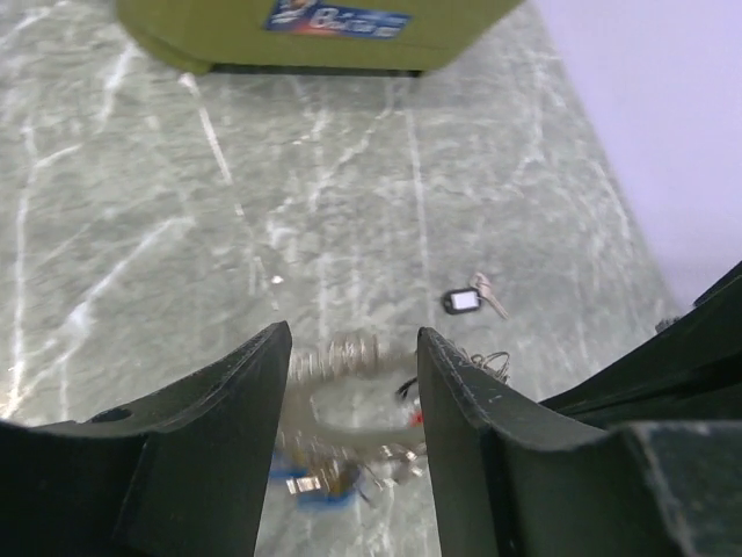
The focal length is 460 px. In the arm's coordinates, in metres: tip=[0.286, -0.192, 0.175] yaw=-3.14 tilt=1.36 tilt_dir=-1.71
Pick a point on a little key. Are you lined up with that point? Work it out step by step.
Little key: pixel (464, 303)
Going straight down, the gripper lands at: (215, 404)
Error right in the picture ≈ 0.205 m
Error up in the picture ≈ 0.111 m
Picture right, in the arm's axes = (cos(yaw), sin(yaw)) = (cos(-3.14), sin(-3.14)) = (-1.000, -0.002)
Picture up, in the arm's axes = (-sin(yaw), cos(yaw)) = (0.002, -1.000)
Move = error right * picture right + error up * picture up = 0.205 * (-1.000, -0.002) + 0.111 * (0.002, -1.000) = (-0.205, -0.111) m
Target = tip + move = (0.286, -0.192) + (-0.205, -0.111) = (0.081, -0.303) m
Distance to move = sqrt((-0.205)^2 + (-0.111)^2) = 0.233 m
Lined up (within 0.02 m)? 0.233 >= 0.02, so no
